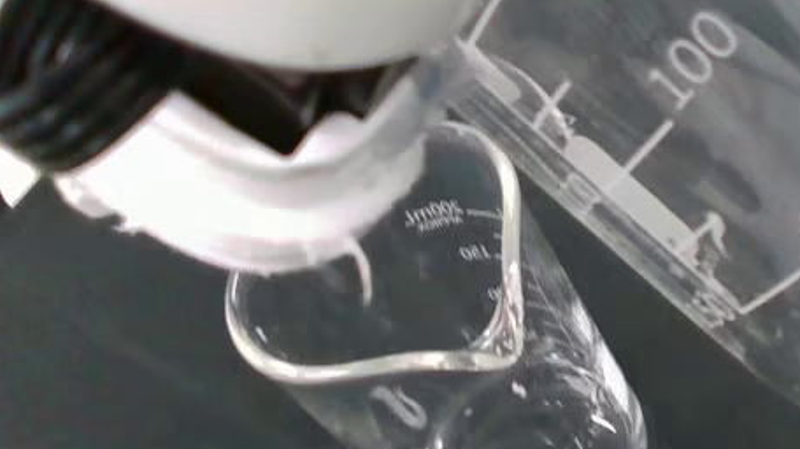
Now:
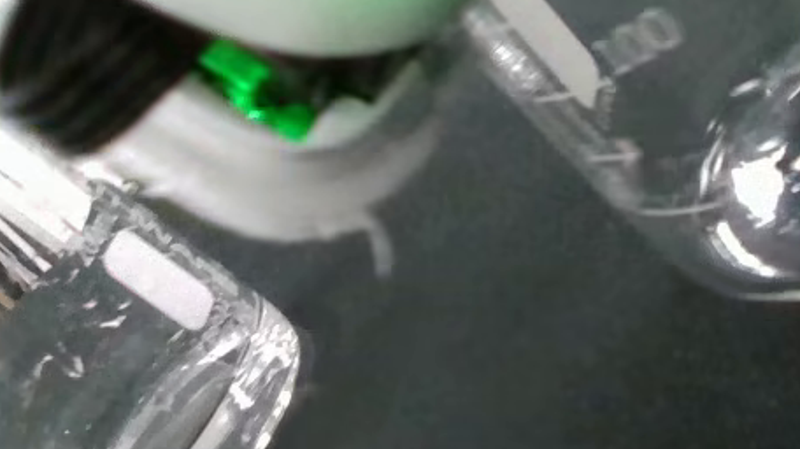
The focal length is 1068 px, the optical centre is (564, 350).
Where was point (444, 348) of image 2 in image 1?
out of view
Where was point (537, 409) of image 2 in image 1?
out of view
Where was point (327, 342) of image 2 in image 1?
[668, 411]
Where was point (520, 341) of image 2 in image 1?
out of view
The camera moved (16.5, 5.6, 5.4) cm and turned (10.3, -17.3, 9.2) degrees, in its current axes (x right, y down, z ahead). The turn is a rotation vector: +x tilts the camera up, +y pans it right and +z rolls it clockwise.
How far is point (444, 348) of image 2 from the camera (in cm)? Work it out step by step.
In image 1: out of view, so can't triangulate
Estimated depth: about 17.7 cm
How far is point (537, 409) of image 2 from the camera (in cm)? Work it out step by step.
In image 1: out of view, so can't triangulate
Estimated depth: about 14.8 cm
